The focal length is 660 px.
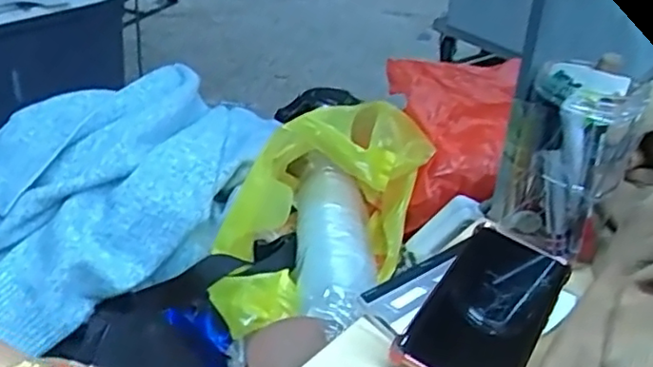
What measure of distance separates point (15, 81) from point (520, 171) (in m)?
1.27

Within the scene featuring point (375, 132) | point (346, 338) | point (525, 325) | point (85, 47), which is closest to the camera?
point (346, 338)

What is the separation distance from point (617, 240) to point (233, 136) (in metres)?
0.43

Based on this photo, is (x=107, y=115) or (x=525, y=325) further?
(x=107, y=115)

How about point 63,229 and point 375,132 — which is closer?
point 63,229

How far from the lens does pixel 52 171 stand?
62.3 cm

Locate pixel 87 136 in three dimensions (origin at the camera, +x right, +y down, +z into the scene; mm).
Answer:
(-232, -46, 642)

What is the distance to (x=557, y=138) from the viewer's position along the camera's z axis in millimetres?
487

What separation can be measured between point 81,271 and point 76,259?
0.01 m

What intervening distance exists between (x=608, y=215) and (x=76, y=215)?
47.2 cm

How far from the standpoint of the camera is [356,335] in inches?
17.79

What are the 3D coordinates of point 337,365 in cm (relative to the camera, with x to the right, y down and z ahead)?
(0.7, 12.3, 44.5)

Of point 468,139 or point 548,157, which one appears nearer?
point 548,157

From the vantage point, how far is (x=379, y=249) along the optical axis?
71.2cm

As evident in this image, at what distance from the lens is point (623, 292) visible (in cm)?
44.9

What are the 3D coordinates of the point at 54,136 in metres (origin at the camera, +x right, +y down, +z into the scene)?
(-0.267, -0.046, 0.649)

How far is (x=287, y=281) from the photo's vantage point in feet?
1.95

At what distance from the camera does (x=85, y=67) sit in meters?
1.55

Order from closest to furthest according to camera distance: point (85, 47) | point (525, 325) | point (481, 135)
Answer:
1. point (525, 325)
2. point (481, 135)
3. point (85, 47)

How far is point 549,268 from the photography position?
541 mm

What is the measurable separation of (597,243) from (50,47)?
129.4cm

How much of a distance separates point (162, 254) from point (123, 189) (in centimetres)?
7.1

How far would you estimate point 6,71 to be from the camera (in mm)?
1442
